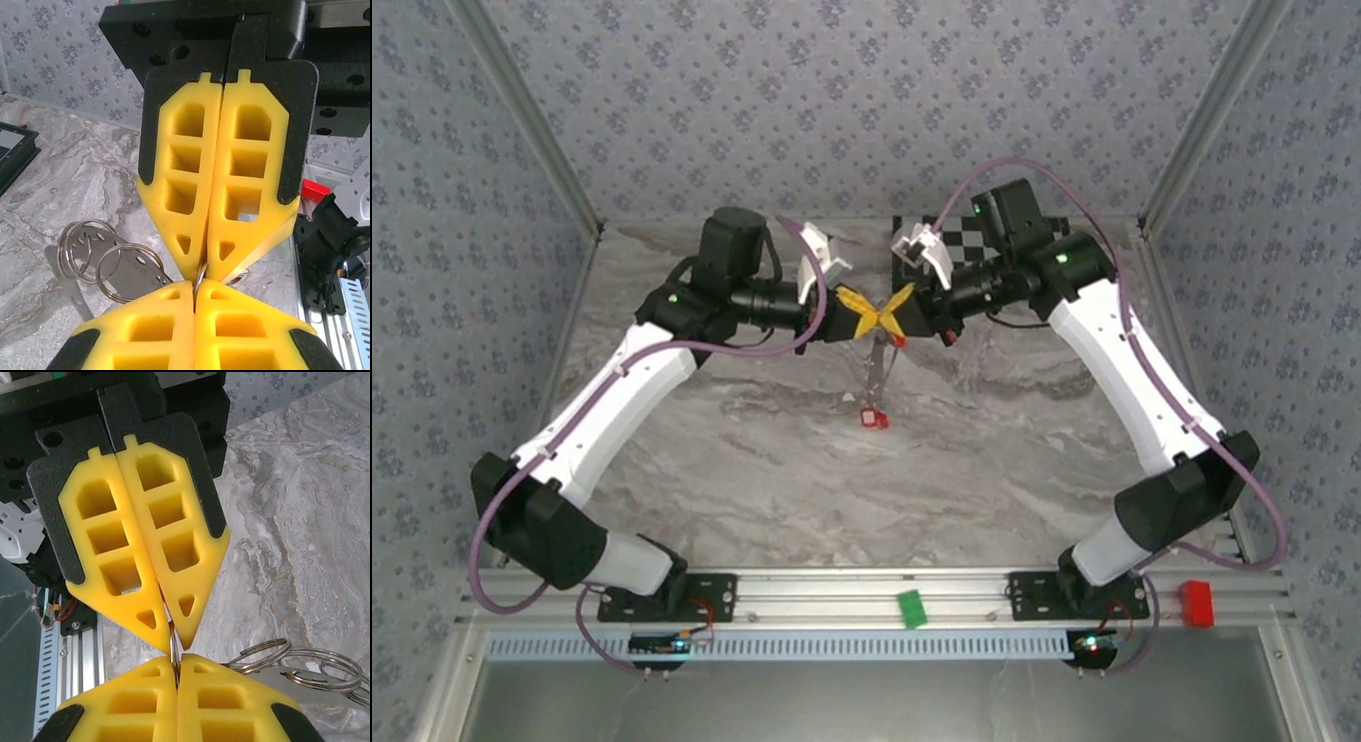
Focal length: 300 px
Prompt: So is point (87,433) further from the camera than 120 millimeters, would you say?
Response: No

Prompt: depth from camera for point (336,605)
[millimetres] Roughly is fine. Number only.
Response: 407

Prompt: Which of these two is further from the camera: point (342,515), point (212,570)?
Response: point (342,515)

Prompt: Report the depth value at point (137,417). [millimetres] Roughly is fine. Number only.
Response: 89

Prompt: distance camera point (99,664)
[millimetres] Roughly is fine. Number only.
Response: 478

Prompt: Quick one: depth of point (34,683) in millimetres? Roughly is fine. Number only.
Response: 500

